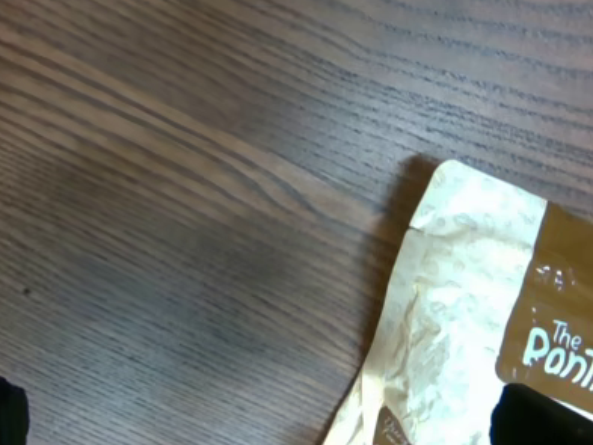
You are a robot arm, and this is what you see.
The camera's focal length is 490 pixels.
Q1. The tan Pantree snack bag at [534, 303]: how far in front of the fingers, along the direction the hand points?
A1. 73 millimeters

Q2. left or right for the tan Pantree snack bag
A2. Right

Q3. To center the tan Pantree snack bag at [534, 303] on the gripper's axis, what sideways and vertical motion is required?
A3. Right 100 millimeters, then down 27 millimeters

